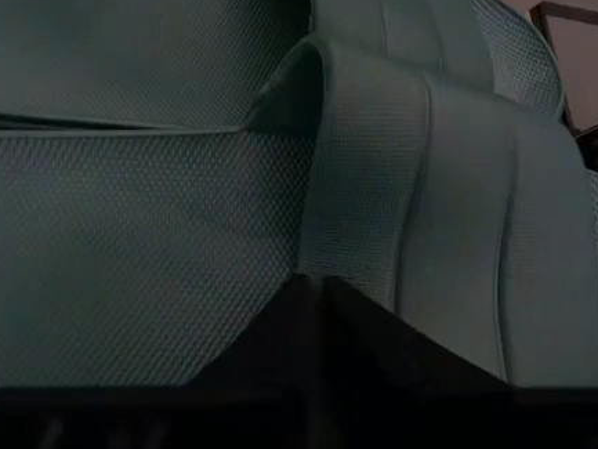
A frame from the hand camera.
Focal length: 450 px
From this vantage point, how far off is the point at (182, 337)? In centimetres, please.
10.1 cm
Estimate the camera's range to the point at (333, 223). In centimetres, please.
11.0 cm
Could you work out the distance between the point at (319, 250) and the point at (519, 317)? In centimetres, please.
6.0 cm
